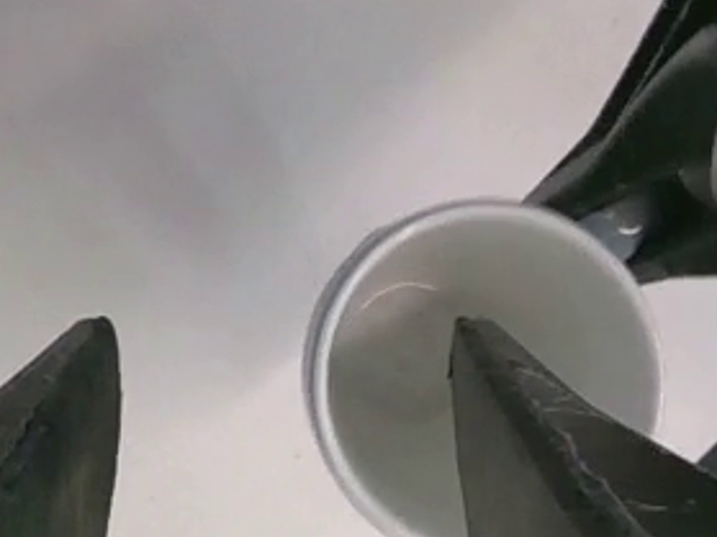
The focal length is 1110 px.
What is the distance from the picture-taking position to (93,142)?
1.124 feet

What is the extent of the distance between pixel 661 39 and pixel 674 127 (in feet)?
0.169

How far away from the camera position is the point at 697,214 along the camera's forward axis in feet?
0.747

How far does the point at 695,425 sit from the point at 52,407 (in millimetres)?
325

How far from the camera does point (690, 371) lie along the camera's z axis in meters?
0.397

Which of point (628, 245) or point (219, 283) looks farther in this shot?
point (219, 283)

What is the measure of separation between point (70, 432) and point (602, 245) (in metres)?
0.157

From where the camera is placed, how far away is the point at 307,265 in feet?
1.177

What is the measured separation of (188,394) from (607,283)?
6.40 inches

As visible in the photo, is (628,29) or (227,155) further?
(628,29)

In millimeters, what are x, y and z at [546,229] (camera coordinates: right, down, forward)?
(36, -8, 217)

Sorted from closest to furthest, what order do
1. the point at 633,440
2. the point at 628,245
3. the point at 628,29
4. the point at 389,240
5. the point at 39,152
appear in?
the point at 633,440, the point at 389,240, the point at 628,245, the point at 39,152, the point at 628,29

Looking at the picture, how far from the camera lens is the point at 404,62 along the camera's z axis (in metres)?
0.379

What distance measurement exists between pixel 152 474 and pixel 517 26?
0.654 feet

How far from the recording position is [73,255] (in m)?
0.336

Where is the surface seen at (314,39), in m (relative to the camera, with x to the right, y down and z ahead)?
(-0.015, -0.078, 0.370)

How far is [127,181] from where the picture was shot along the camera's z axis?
1.129 feet

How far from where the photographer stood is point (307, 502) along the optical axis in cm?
34.9

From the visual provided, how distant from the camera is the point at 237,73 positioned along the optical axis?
14.18 inches

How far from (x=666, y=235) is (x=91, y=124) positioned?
7.42 inches

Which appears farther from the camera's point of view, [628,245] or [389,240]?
[628,245]

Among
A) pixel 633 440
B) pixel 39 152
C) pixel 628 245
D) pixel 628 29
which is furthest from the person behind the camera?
pixel 628 29

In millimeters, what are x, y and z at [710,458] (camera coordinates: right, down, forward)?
(123, 66, 399)
